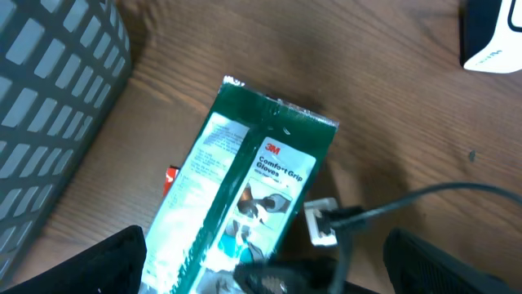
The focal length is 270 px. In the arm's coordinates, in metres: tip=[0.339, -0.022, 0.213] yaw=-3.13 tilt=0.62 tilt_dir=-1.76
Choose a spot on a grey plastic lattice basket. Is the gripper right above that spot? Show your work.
Grey plastic lattice basket: at (66, 56)
Spot straight below the gripper: (234, 204)
Gap right in the image: about -0.133 m
Gap up in the image: about 0.113 m
Image right, in the arm's axes = (cos(yaw), sin(yaw)) = (cos(-3.13), sin(-3.13)) = (-1.000, -0.012)
Image up, in the arm's axes = (-sin(yaw), cos(yaw)) = (0.012, -1.000)
Move = gap right * image right + gap up * image up = -0.133 * (-1.000, -0.012) + 0.113 * (0.012, -1.000) = (0.134, -0.111) m
New position = tip + move = (0.339, -0.022) + (0.134, -0.111) = (0.473, -0.133) m
Length of the move = sqrt(0.134^2 + (-0.111)^2) = 0.174 m
Lined up (within 0.02 m)? 0.174 >= 0.02, so no
